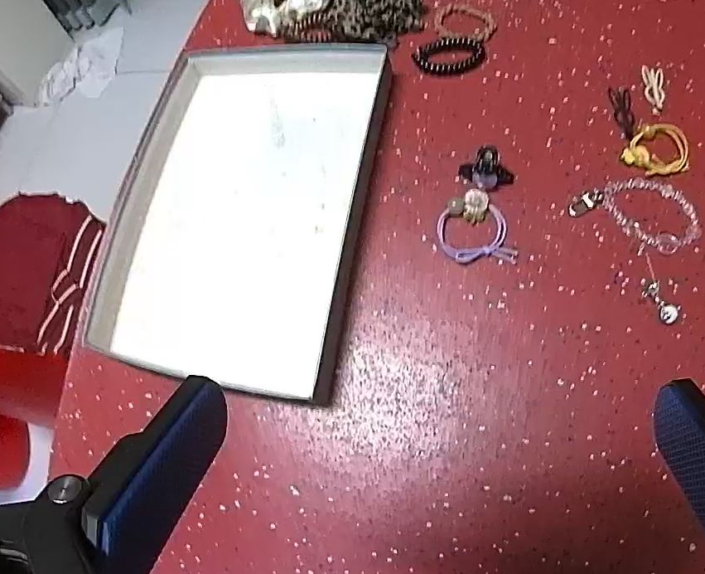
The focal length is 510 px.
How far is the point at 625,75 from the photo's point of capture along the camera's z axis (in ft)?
1.262

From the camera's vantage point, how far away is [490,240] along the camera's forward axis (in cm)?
36.7

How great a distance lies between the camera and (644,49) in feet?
1.276

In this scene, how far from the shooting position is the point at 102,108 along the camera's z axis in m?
1.304

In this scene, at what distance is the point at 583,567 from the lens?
284 mm

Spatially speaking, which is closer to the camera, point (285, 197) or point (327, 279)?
point (327, 279)

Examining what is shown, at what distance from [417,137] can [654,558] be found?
375mm

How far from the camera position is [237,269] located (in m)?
0.400

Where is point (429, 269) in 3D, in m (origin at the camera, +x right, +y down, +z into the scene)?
(0.056, -0.012, 0.370)

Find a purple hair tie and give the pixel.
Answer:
[474, 231]

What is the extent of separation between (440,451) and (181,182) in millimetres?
314

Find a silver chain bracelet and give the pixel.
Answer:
[651,213]

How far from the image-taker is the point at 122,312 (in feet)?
1.365

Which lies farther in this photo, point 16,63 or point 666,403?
point 16,63

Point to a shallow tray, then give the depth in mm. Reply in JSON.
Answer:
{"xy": [369, 130], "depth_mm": 379}

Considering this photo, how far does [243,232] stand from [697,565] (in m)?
0.431

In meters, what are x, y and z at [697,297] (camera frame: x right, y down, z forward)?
(0.254, 0.014, 0.317)

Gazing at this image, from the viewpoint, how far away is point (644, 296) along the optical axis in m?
0.328

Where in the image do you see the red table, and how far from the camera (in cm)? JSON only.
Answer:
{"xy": [514, 454], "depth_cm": 31.9}

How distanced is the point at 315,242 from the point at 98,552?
13.11 inches
